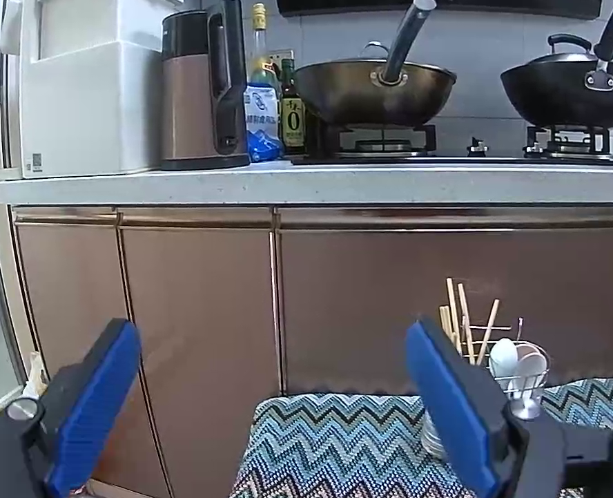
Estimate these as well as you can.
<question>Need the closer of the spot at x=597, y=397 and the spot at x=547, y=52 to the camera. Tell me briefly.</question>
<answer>The nearer one is the spot at x=597, y=397.</answer>
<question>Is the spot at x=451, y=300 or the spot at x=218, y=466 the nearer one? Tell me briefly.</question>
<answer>The spot at x=451, y=300.</answer>
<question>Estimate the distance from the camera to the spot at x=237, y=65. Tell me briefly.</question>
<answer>I'd say 56.4cm.</answer>
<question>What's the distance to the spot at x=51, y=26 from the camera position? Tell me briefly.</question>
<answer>It's about 57.7cm away.</answer>
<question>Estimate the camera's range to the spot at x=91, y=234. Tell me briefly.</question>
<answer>That's 64.2cm.</answer>
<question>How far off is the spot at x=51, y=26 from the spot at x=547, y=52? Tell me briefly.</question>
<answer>It comes to 118.0cm.</answer>
